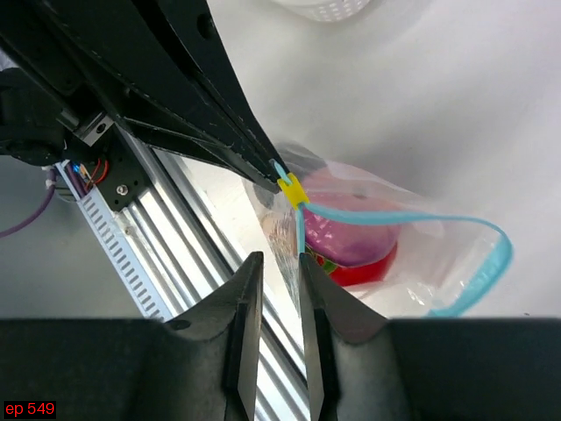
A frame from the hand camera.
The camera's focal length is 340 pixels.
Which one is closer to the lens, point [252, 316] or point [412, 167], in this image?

point [252, 316]

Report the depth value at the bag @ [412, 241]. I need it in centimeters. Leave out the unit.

34.5

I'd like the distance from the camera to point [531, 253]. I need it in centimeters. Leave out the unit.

31.6

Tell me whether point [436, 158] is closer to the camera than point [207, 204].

yes

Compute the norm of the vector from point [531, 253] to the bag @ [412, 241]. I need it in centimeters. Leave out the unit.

10.6

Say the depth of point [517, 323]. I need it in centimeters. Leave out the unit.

3.4

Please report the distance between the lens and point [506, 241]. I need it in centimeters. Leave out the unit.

32.2

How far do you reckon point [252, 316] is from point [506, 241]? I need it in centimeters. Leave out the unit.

32.6

